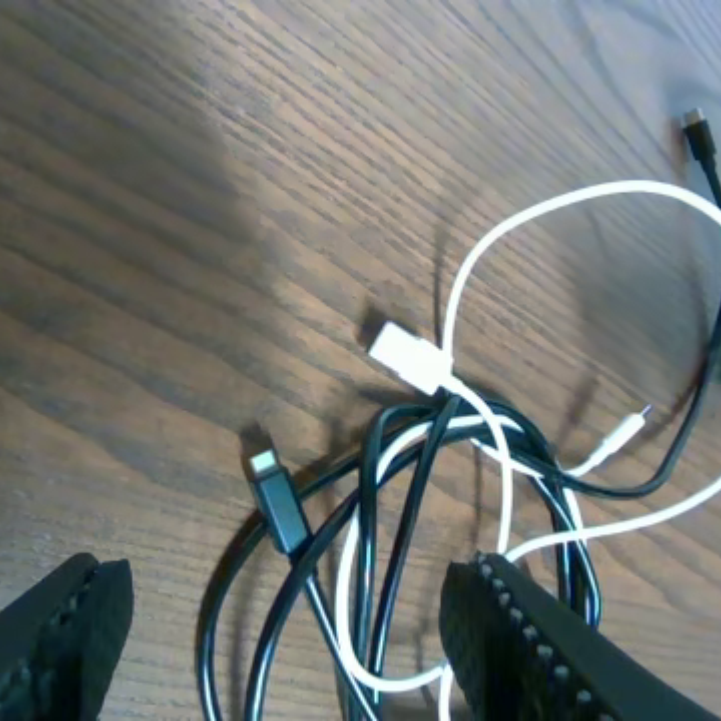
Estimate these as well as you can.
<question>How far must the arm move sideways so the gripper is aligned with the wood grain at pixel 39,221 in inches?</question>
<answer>2 inches to the left</answer>
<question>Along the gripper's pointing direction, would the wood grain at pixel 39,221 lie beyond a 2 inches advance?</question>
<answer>yes</answer>
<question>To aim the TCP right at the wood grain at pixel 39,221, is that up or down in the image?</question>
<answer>up</answer>
